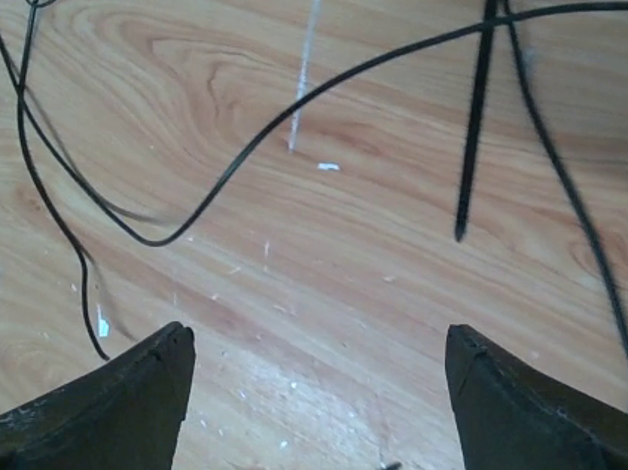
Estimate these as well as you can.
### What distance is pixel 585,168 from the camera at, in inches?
Its depth is about 7.7 in.

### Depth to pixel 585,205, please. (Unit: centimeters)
Roughly 19.7 cm from the viewpoint.

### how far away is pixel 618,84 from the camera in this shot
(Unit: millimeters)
Around 190 mm.

